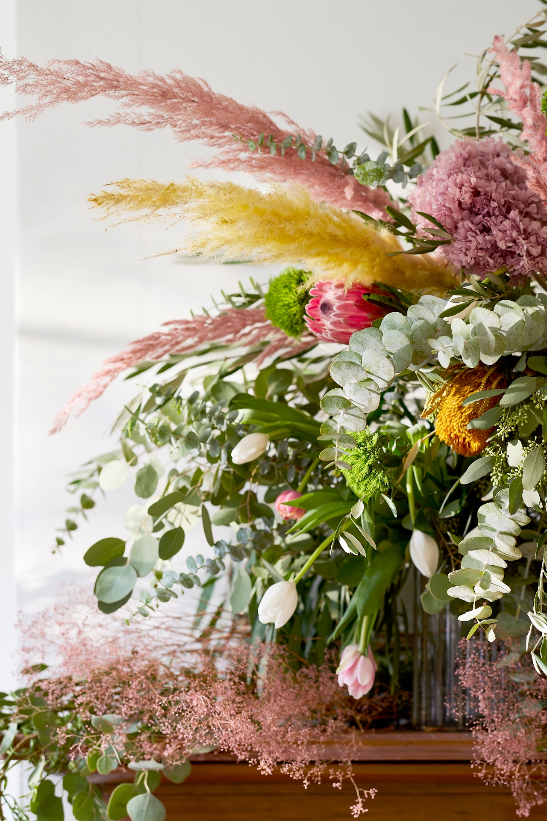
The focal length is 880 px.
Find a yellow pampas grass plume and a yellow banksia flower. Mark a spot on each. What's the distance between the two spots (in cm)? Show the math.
Yellow pampas grass plume: pixel (280, 230), depth: about 90.4 cm
Yellow banksia flower: pixel (463, 415), depth: about 91.5 cm
Gap in the image plane: about 27.1 cm
Depth gap = 91.5 - 90.4 = 1.1 cm
Distance = sqrt(gap in the image plane^2 + depth gap^2) = sqrt(27.1^2 + 1.1^2) = 27.1 cm
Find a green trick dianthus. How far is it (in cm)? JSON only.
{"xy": [288, 301], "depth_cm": 109.4}
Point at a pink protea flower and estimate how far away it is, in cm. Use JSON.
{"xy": [339, 310], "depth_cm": 97.9}
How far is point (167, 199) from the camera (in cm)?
89.4
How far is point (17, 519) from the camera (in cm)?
156.7
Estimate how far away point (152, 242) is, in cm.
159.7
